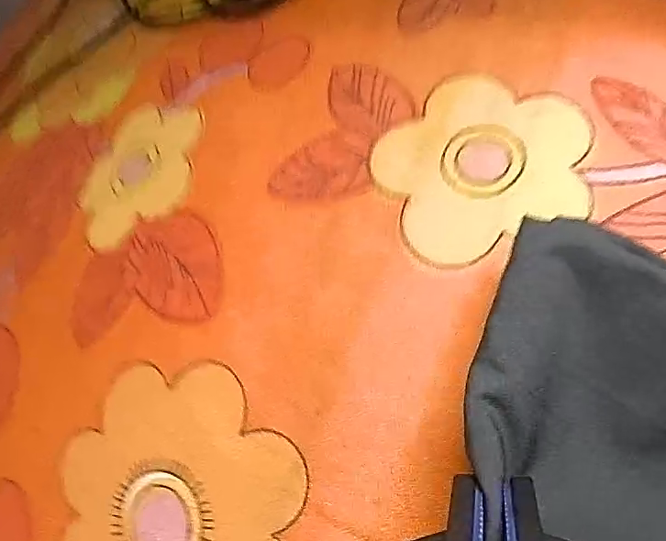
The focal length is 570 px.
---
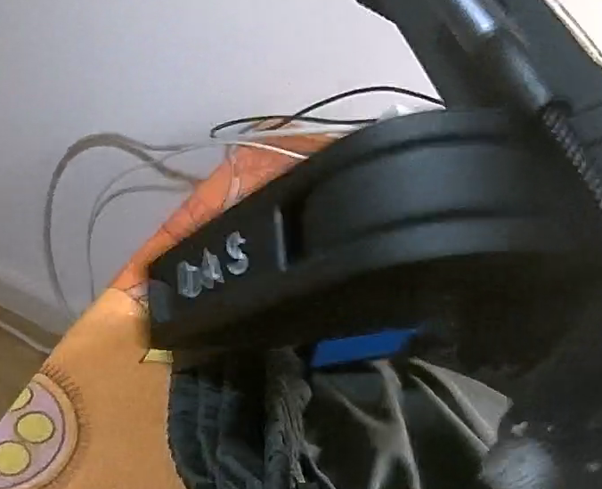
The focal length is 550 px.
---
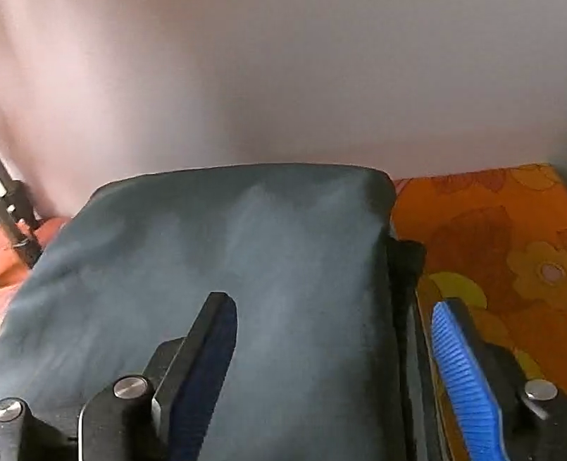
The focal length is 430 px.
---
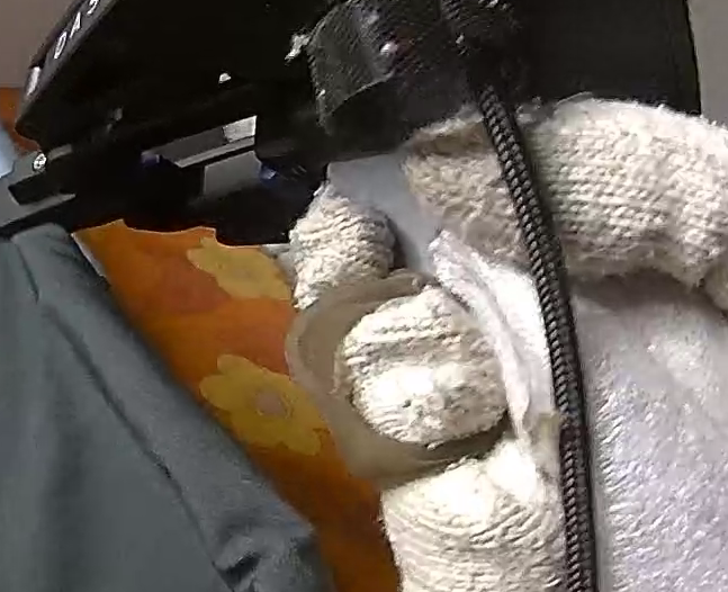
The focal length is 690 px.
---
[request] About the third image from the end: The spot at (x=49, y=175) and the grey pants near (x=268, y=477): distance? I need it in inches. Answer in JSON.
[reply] {"result_in": 19.9}
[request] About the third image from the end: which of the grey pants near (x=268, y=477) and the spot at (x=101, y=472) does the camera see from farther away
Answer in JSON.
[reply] {"result": "spot at (x=101, y=472)"}
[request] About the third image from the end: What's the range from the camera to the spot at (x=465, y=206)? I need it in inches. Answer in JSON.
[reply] {"result_in": 2.9}
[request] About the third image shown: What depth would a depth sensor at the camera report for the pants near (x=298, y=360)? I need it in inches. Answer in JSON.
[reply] {"result_in": 5.8}
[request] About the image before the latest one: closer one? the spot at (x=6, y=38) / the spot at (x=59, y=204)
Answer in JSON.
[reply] {"result": "spot at (x=6, y=38)"}
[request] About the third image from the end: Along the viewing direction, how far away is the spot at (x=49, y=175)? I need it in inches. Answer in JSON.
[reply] {"result_in": 20.6}
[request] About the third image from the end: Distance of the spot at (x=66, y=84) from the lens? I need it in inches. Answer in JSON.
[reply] {"result_in": 18.6}
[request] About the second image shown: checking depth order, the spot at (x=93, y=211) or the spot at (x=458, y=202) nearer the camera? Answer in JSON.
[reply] {"result": "spot at (x=458, y=202)"}
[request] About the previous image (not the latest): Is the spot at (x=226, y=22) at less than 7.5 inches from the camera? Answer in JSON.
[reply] {"result": false}
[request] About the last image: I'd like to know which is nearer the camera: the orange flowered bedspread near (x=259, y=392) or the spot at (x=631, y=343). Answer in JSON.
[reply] {"result": "spot at (x=631, y=343)"}
